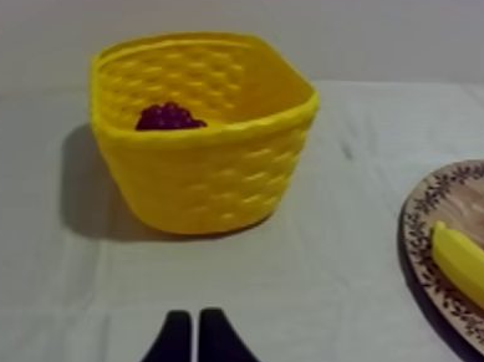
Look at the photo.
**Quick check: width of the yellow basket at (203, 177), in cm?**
16.7 cm

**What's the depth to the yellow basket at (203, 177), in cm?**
36.6 cm

